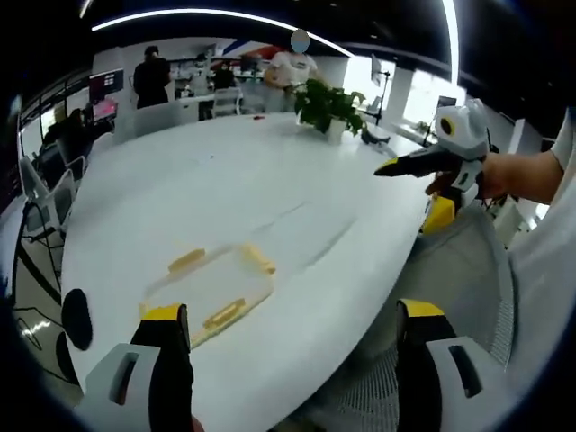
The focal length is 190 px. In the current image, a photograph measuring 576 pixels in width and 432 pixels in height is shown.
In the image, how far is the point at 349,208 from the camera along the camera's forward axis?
1.413 ft

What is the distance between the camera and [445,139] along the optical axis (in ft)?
0.622

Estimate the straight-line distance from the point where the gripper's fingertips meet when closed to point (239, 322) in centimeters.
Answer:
13.1

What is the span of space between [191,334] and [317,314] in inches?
6.52

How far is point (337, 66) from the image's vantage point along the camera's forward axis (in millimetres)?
4415

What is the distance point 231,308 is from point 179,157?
55.0 centimetres

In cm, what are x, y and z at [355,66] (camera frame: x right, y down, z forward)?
(187.8, -449.9, 414.5)

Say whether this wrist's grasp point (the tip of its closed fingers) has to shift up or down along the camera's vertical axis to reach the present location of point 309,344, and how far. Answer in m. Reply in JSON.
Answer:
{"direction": "down", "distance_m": 0.104}

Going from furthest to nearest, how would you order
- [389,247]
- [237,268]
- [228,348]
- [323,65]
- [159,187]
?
[323,65] > [159,187] > [389,247] > [237,268] > [228,348]

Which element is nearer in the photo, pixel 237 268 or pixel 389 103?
pixel 237 268

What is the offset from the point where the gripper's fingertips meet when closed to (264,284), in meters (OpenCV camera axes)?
(-0.038, 0.044, 0.129)

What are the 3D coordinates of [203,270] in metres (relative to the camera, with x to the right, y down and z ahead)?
(-0.132, 0.079, 0.253)

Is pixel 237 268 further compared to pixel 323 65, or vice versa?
pixel 323 65

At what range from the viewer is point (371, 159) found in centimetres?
74.5

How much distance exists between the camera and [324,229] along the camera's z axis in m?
0.363

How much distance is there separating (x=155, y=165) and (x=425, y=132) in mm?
4556

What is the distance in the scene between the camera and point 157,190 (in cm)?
38.2

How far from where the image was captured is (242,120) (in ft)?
3.280

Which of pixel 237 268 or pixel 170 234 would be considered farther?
pixel 170 234

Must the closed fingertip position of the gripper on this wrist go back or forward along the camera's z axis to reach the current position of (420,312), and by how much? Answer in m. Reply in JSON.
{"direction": "back", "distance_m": 0.048}

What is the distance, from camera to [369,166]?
679mm

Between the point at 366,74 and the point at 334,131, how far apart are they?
537.2 cm

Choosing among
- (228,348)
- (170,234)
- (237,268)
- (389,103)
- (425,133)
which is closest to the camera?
(228,348)

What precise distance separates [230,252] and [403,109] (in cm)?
567.7

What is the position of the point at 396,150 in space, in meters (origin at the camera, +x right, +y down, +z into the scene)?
(0.639, -0.409, 1.006)

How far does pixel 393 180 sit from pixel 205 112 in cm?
281.1

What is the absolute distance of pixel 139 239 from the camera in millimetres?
266
